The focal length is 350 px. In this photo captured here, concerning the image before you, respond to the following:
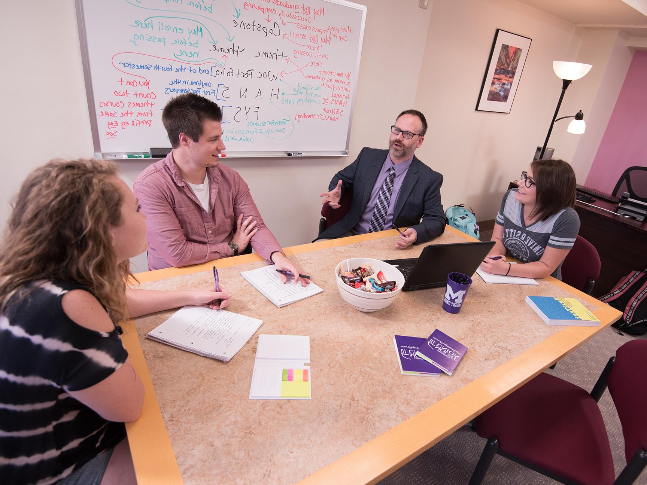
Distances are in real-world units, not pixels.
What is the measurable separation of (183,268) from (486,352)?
44.4 inches

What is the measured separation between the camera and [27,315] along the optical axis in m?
0.67

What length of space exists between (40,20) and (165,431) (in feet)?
6.37

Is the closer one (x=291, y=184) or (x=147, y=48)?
(x=147, y=48)

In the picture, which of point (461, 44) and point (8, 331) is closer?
point (8, 331)

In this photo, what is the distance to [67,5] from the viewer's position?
167 cm

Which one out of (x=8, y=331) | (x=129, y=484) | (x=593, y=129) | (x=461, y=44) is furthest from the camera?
(x=593, y=129)

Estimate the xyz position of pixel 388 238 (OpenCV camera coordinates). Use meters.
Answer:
(0.34, -0.02, 1.86)

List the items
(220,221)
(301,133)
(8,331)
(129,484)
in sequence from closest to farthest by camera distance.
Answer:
(8,331), (129,484), (220,221), (301,133)

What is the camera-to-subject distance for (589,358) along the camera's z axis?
237 centimetres

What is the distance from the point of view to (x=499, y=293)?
1469 mm

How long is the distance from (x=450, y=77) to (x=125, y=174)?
299 centimetres

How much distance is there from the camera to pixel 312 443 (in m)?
0.76

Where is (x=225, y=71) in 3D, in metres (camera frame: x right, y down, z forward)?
(-0.59, -1.04, 2.15)

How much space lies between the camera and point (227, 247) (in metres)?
1.57

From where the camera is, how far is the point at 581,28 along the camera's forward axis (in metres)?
4.18

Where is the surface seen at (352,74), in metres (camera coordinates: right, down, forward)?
(0.21, -1.23, 2.59)

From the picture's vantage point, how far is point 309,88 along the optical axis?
2479mm

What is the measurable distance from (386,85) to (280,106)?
0.92 m

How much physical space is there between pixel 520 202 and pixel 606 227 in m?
1.81

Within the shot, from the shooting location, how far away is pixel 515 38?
364 cm

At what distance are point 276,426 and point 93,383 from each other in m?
0.39
